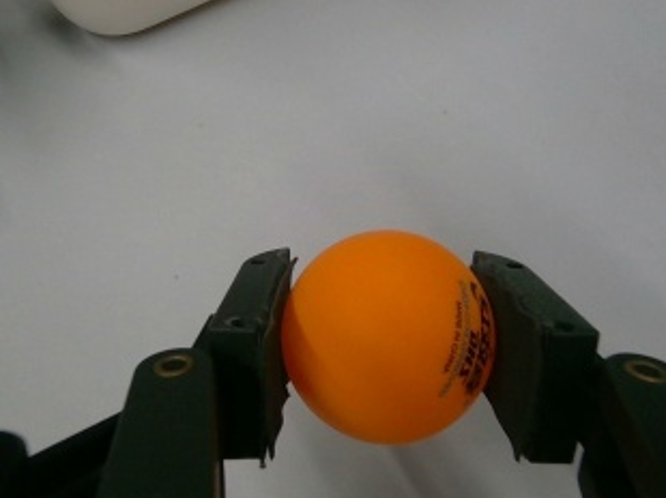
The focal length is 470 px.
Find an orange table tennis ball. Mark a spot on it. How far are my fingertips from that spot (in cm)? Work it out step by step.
Where the fingertips would meet: at (371, 278), depth ≈ 11.2 cm
Orange table tennis ball: at (387, 325), depth ≈ 7.3 cm
Ahead = object depth − fingertip depth = 7.3 − 11.2 = -3.9 cm
Right of the fingertips ≈ 0.0 cm
Down from the fingertips ≈ 0.5 cm
Straight-line distance = √(ahead² + right² + down²) = √((-3.9)² + 0.0² + 0.5²) = 3.9 cm
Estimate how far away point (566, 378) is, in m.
0.070
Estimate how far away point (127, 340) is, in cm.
15.8
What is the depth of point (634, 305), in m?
0.148
